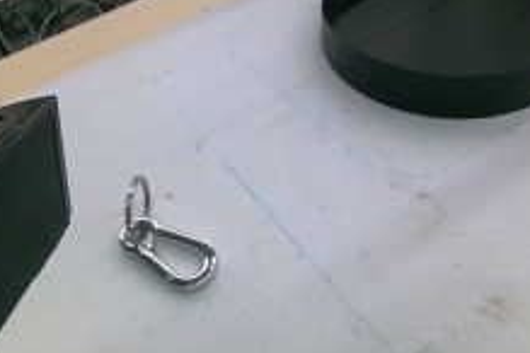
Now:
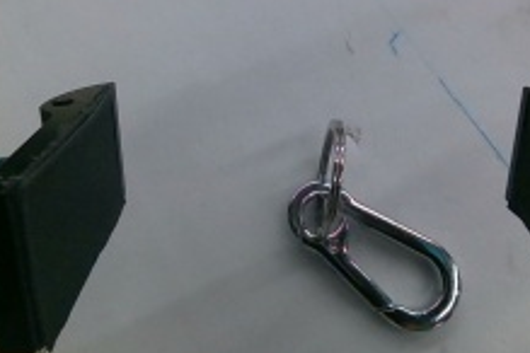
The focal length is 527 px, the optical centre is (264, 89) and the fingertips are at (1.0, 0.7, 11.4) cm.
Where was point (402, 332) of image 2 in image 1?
[184, 294]
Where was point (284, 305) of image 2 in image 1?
[114, 290]
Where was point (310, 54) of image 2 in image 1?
[150, 159]
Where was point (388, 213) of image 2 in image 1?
[178, 229]
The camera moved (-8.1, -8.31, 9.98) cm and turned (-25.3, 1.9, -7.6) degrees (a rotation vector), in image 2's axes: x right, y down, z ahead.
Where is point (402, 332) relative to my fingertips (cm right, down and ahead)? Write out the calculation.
Match in image 1: (184, 294)
Lens distortion: small
With the camera's turn undone = (184, 294) rotated by (25.3, -1.9, 7.6) degrees = (161, 40)
Shift in y = 40 - 332 = -292 px
Pixels from centre = 40 - 89 = -49 px
Depth = (focal length × move down - pixels from centre × move ahead) / shift = (527 × (-8.31) - (-49) × 9.98) / (-292) = (-4379.37 - (-489.02)) / (-292) = -3890.35 / (-292) = 13.3 cm
Right of the camera = (x - centre x) × depth / focal length = (402 - 264) × 13.3 / 527 = 3.5 cm
Down from the camera = (y - centre y) × depth / focal length = (332 - 89) × 13.3 / 527 = 6.1 cm
Offset = (right, down, depth) - fingertips = (3.5, 6.1, 13.3) - (1.0, 0.7, 11.4) = (2.5, 5.4, 1.9) cm
Would closing now pinch that exact spot? no
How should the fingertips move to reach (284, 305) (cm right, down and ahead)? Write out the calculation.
Match in image 1: (114, 290)
Lens distortion: small
With the camera's turn undone = (114, 290) rotated by (25.3, -1.9, 7.6) degrees = (95, 28)
Shift in y = 28 - 305 = -277 px
Pixels from centre = 28 - 89 = -61 px
Depth = (focal length × move down - pixels from centre × move ahead) / shift = (527 × (-8.31) - (-61) × 9.98) / (-277) = (-4379.37 - (-608.78)) / (-277) = -3770.59 / (-277) = 13.6 cm
Right of the camera = (x - centre x) × depth / focal length = (284 - 264) × 13.6 / 527 = 0.5 cm
Down from the camera = (y - centre y) × depth / focal length = (305 - 89) × 13.6 / 527 = 5.6 cm
Offset = (right, down, depth) - fingertips = (0.5, 5.6, 13.6) - (1.0, 0.7, 11.4) = (-0.5, 4.9, 2.2) cm
Would closing now pinch that exact spot? no
